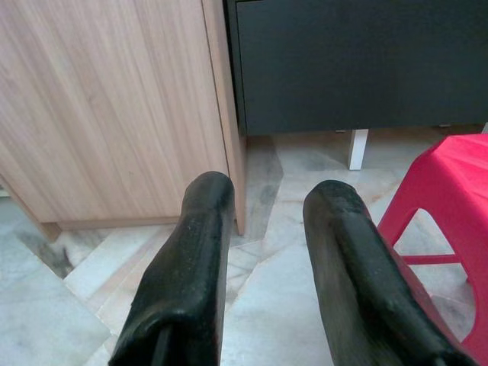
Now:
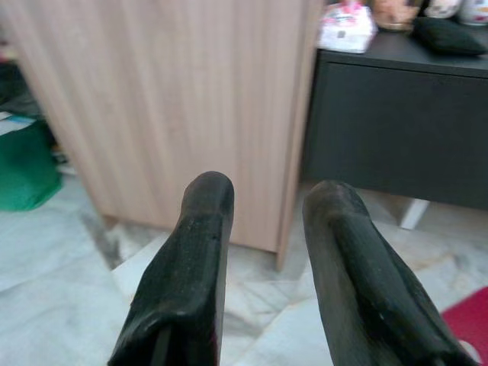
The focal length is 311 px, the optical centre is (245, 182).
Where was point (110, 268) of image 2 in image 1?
[61, 277]
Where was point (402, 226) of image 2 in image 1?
[351, 168]
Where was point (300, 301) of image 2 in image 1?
[268, 257]
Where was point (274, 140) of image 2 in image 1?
[198, 82]
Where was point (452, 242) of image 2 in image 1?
[398, 172]
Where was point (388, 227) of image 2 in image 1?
[339, 172]
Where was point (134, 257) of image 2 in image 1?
[87, 259]
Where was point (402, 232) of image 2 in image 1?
[353, 174]
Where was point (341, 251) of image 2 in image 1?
on the gripper
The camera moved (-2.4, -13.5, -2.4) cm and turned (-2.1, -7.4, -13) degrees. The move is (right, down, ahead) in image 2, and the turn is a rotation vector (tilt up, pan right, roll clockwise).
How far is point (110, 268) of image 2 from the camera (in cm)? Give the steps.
Same point in image 1: (61, 277)
Lens distortion: small
Corrected for the turn = (61, 277) rotated by (2.1, 7.4, 13) degrees = (99, 223)
Shift in y = 223 − 268 = -45 px
Pixels from centre = 223 − 182 = 41 px
Depth = (focal length × move down − pixels from centre × move ahead) / shift = (311 × (-13.5) − 41 × (-2.4)) / (-45) = (-4198.5 − (-98.4)) / (-45) = -4100.1 / (-45) = 91.1 cm
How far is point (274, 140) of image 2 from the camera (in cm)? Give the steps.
Same point in image 1: (198, 82)
Lens distortion: small
Corrected for the turn = (198, 82) rotated by (2.1, 7.4, 13) degrees = (263, 66)
Shift in y = 66 − 140 = -74 px
Pixels from centre = 66 − 182 = -116 px
Depth = (focal length × move down − pixels from centre × move ahead) / shift = (311 × (-13.5) − (-116) × (-2.4)) / (-74) = (-4198.5 − 278.4) / (-74) = -4476.9 / (-74) = 60.5 cm
